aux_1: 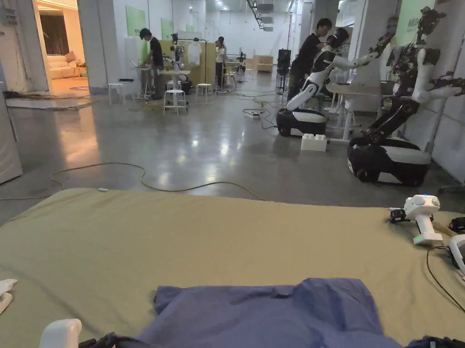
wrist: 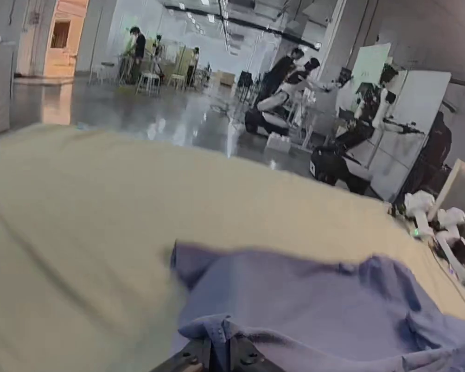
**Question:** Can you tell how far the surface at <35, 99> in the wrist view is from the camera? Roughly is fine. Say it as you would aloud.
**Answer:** three hundred thirty centimetres

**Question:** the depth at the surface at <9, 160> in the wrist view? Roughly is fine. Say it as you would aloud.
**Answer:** fifty-four centimetres

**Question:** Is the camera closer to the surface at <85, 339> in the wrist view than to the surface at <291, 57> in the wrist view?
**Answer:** yes

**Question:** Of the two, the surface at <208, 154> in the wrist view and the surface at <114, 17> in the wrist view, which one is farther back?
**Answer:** the surface at <114, 17> in the wrist view

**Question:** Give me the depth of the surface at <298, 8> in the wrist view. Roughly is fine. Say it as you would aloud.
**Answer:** six hundred forty-three centimetres

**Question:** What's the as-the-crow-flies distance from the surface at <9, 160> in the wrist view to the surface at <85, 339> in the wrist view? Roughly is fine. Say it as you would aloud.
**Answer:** fifty-nine centimetres

